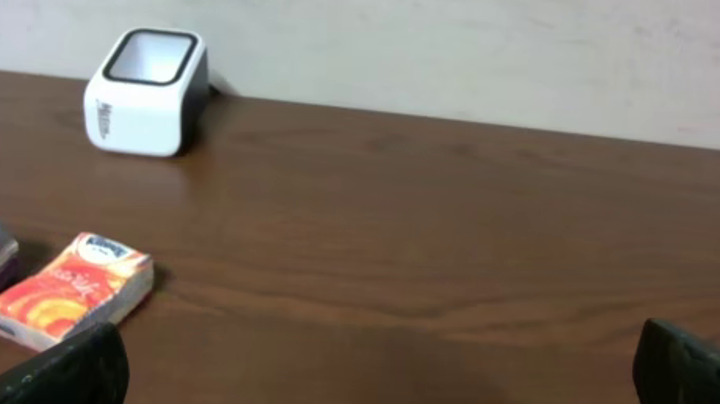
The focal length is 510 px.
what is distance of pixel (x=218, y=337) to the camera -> 11.9 inches
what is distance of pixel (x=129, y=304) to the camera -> 12.1 inches
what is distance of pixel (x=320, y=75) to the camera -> 22.6 inches
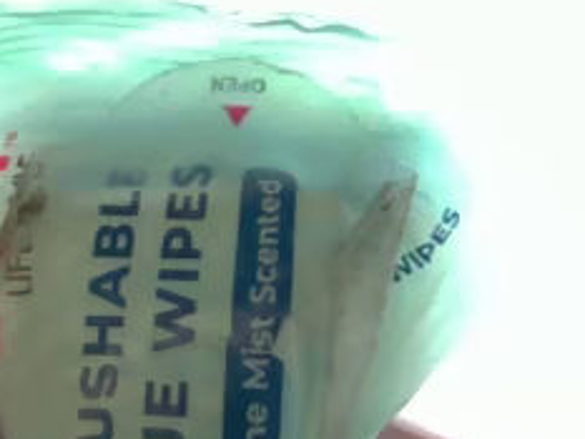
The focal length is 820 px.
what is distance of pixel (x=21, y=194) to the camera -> 2.8 inches
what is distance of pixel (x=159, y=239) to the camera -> 2.6 inches
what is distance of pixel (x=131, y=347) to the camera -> 2.5 inches
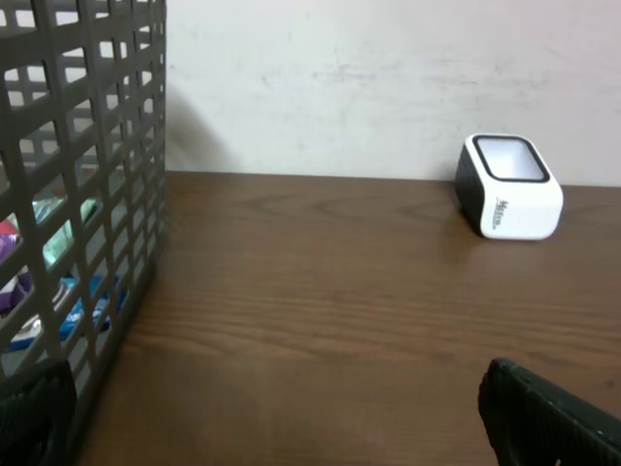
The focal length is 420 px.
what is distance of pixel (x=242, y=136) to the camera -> 22.3 inches
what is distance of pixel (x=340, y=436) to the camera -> 10.5 inches
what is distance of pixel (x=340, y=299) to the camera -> 15.0 inches
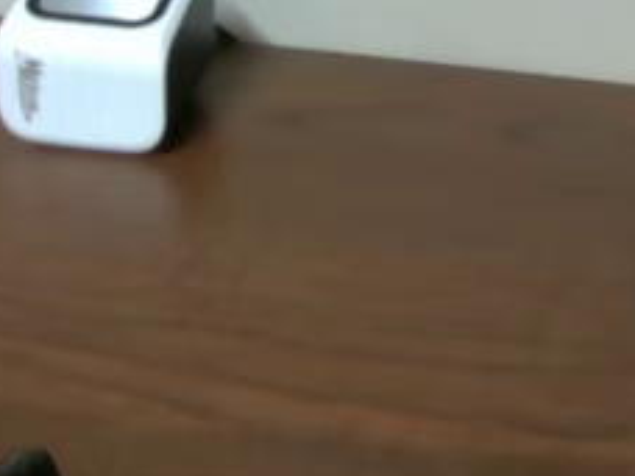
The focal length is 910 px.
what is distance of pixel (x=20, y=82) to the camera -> 18.8 inches
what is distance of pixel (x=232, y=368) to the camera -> 14.0 inches
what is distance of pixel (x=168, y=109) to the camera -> 19.0 inches
